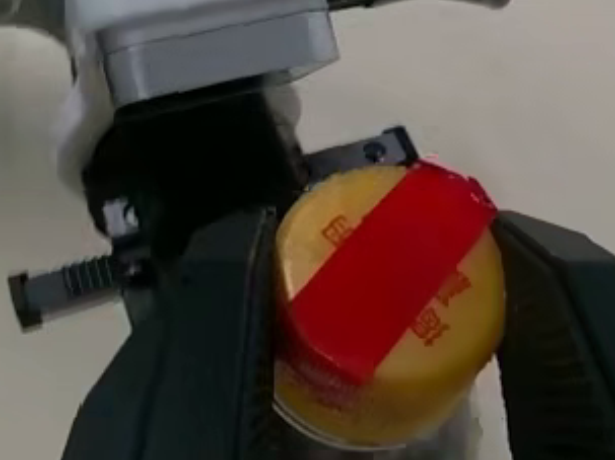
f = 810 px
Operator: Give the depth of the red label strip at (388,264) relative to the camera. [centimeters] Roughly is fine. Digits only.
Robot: 8
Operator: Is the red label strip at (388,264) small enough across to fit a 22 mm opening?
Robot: Yes
